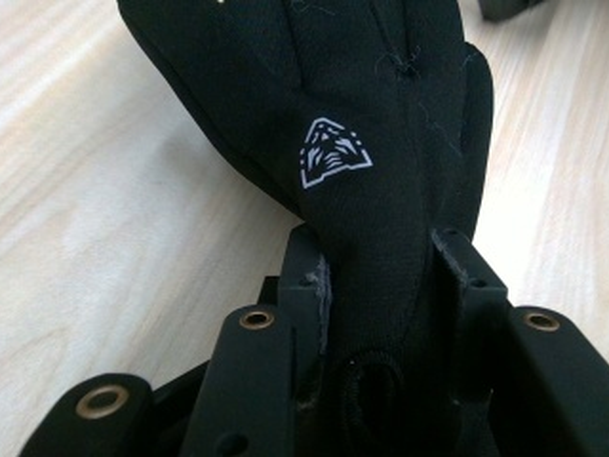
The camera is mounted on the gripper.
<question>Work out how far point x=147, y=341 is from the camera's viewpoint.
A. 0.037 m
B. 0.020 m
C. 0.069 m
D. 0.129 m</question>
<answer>D. 0.129 m</answer>
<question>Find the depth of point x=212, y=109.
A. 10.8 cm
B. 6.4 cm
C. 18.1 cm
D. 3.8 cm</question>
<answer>A. 10.8 cm</answer>
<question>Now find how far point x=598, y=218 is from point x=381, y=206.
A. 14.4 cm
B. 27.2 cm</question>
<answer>A. 14.4 cm</answer>
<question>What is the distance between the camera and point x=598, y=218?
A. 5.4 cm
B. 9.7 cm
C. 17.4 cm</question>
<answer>C. 17.4 cm</answer>
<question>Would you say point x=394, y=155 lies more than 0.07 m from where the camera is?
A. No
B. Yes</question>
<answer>B. Yes</answer>
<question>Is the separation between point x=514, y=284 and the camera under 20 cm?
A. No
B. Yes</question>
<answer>B. Yes</answer>
